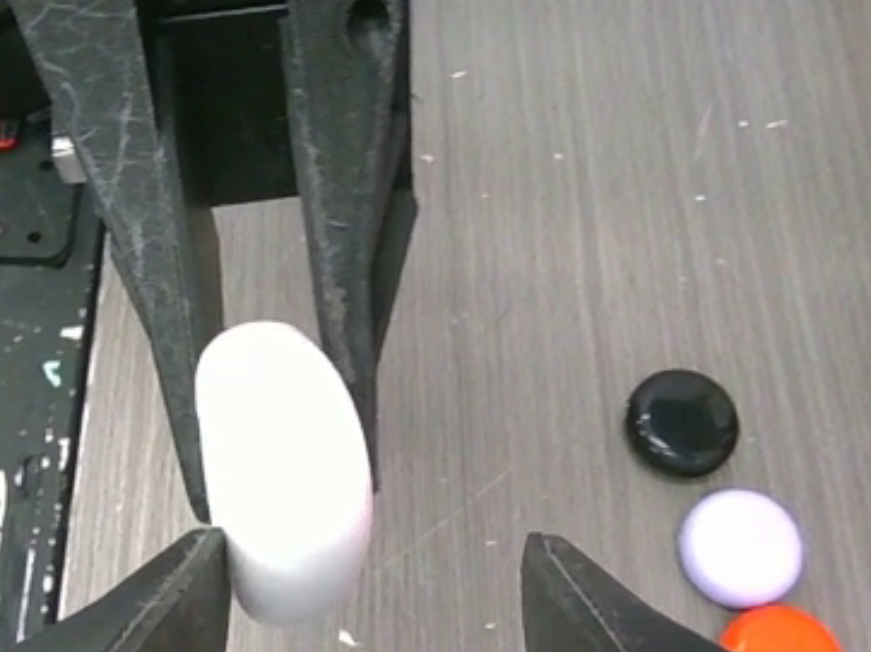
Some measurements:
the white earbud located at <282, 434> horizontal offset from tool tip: left by 1.4 cm
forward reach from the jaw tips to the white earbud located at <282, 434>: 1.0 cm
